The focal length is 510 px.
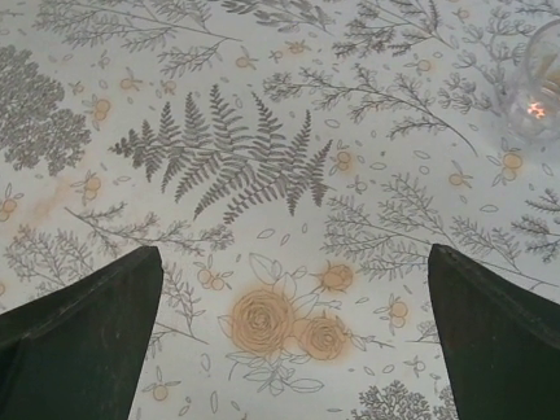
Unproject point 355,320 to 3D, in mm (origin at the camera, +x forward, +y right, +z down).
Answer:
(328, 49, 71)

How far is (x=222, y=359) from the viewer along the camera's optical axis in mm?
328

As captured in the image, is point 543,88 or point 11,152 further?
point 11,152

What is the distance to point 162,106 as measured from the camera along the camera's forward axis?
0.37 meters

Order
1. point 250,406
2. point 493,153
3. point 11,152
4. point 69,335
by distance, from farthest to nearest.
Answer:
point 11,152 → point 493,153 → point 250,406 → point 69,335

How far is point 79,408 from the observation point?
3.83 inches

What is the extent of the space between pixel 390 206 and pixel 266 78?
0.430ft

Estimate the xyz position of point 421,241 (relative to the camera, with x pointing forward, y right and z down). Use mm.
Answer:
(337, 94, 21)

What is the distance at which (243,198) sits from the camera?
13.88 inches

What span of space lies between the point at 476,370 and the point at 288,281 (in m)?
0.23

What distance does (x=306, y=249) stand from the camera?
0.34m

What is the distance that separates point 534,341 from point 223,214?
282mm

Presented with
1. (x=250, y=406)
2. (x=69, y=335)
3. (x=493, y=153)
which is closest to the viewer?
(x=69, y=335)

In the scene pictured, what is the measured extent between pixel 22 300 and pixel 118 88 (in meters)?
0.16

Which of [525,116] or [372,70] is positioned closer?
[525,116]

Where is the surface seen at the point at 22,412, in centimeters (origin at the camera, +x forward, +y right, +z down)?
(7.8, -3.9, 3.0)

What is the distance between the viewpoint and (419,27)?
0.38 metres

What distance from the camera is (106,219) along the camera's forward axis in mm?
356

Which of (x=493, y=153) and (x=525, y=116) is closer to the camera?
(x=525, y=116)

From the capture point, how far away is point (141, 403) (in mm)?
325

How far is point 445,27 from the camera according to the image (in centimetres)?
37.4

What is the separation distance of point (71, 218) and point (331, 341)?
0.20 meters

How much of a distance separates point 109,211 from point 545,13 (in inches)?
13.88
